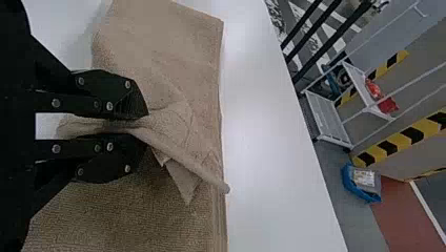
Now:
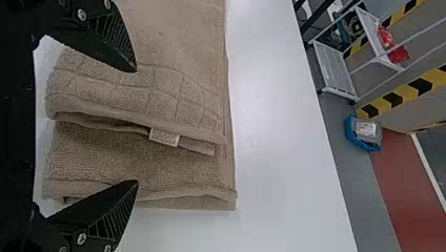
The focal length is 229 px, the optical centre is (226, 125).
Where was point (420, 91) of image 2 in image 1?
[413, 140]
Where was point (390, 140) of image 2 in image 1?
[390, 188]
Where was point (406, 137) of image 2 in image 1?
[405, 185]
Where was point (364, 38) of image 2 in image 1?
[353, 89]
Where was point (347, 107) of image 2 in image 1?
[343, 156]
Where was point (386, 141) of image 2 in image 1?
[386, 189]
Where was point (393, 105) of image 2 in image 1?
[389, 153]
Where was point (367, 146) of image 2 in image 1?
[367, 196]
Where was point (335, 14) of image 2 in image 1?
[323, 66]
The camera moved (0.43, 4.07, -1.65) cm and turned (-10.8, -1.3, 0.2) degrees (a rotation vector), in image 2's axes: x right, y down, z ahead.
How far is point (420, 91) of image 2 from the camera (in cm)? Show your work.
Match in image 1: (413, 140)
Lens distortion: small
Without the rotation = (413, 140) rotated by (10.8, 1.3, -0.2) degrees = (423, 96)
Parallax in y = 96 − 91 = 5 px, too small to triangulate
Depth by eye ≈ 161.7 cm
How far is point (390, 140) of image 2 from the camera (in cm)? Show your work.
Match in image 1: (390, 188)
Lens distortion: small
Without the rotation = (390, 188) rotated by (10.8, 1.3, -0.2) degrees = (393, 143)
Parallax in x = 393 − 390 = 3 px, too small to triangulate
Depth by eye ≈ 210.1 cm
